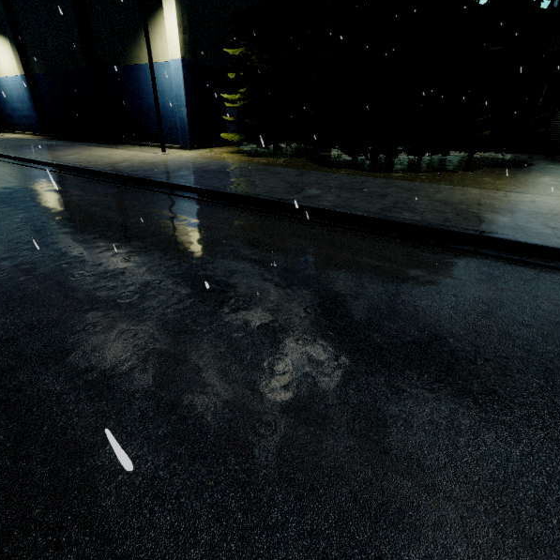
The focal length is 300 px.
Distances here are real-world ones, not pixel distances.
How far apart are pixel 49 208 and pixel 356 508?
981 cm

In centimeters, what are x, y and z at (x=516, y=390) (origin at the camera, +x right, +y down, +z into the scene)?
(234, 110, 305)

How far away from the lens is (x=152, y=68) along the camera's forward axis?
1643cm

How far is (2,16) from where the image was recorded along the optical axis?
983 inches

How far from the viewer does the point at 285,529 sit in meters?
1.98

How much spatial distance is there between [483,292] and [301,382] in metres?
3.49

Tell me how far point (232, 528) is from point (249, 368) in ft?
4.60

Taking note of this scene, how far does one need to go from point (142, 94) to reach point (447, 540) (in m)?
27.0

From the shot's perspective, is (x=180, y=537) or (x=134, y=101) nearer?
(x=180, y=537)

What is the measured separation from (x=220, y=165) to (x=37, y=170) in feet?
27.1

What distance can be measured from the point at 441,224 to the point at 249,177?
23.2 feet

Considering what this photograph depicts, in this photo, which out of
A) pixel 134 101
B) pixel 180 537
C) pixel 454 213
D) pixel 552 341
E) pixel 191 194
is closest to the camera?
pixel 180 537

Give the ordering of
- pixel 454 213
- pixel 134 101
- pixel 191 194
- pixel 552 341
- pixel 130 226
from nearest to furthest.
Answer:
pixel 552 341
pixel 130 226
pixel 454 213
pixel 191 194
pixel 134 101

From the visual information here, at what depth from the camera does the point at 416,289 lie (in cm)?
475

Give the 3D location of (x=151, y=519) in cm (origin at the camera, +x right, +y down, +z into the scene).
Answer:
(-85, 159, 199)

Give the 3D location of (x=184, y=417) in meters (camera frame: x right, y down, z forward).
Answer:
(-0.85, 1.22, 2.65)

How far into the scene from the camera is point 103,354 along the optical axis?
130 inches

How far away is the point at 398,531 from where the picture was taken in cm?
200

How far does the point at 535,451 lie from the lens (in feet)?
8.22

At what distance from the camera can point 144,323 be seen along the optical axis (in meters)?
3.81

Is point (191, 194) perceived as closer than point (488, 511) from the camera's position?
No

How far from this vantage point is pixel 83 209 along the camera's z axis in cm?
809
